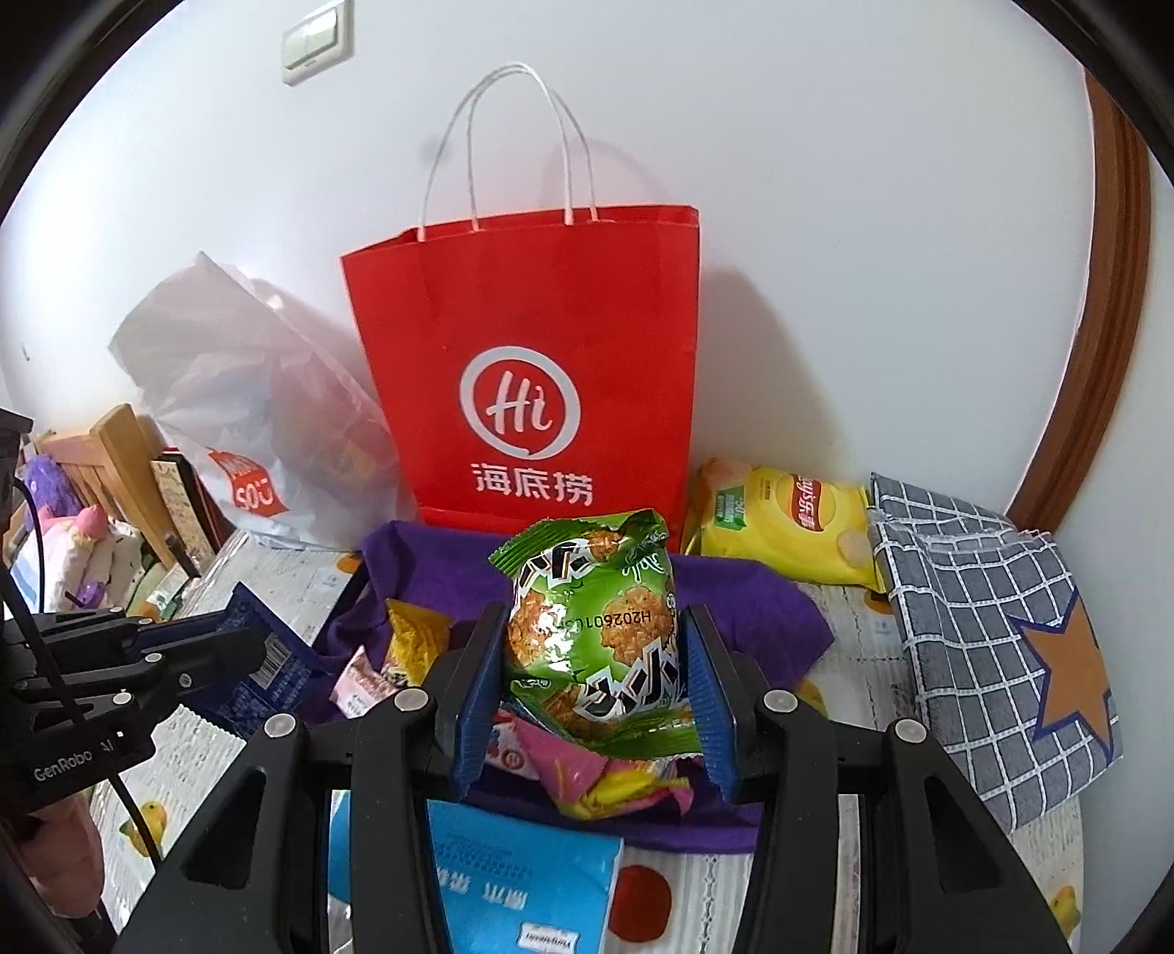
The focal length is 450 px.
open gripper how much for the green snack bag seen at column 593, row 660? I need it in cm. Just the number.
4.1
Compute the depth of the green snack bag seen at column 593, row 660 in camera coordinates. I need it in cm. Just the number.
9.5
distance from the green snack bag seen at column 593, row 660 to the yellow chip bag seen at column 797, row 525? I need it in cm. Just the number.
30.9
